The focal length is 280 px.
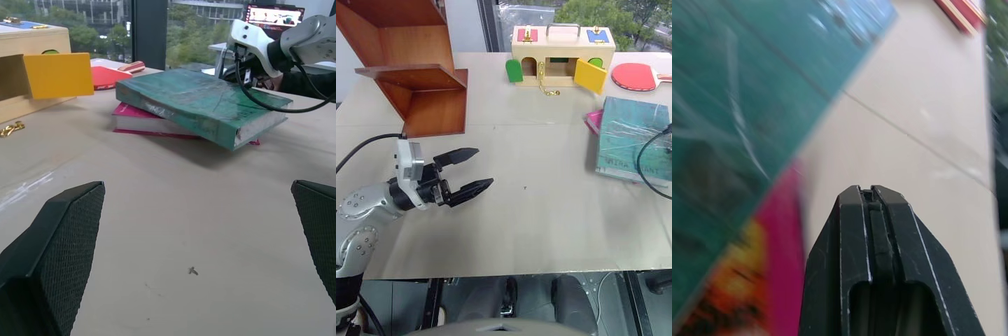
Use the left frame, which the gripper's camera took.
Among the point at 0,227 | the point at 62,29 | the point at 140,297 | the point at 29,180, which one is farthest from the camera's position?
the point at 62,29

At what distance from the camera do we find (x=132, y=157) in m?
0.368

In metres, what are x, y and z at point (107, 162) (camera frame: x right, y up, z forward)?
(-0.077, 0.007, 0.355)

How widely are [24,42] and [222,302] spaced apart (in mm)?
456

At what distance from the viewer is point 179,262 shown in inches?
8.86

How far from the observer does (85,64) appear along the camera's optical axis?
45.8 centimetres

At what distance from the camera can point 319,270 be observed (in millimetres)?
84

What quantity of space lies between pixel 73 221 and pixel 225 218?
0.218 meters

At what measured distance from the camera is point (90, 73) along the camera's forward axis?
0.469 meters

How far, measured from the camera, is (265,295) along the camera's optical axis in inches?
7.93

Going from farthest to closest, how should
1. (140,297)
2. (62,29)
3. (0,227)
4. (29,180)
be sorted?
(62,29)
(29,180)
(0,227)
(140,297)

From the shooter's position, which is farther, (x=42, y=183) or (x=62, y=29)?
(x=62, y=29)

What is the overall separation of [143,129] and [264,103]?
18.2cm

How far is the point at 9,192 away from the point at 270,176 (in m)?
0.298

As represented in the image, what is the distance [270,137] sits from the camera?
438 millimetres

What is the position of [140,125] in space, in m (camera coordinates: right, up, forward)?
(-0.042, 0.065, 0.425)

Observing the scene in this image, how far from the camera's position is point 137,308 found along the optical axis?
189 millimetres

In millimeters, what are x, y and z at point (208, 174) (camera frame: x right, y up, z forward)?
(50, -8, 338)

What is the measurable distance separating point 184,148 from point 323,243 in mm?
316

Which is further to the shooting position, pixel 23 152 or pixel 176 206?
pixel 23 152

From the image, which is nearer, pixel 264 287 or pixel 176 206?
pixel 264 287

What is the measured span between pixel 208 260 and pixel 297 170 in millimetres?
202

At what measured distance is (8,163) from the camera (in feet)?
1.124
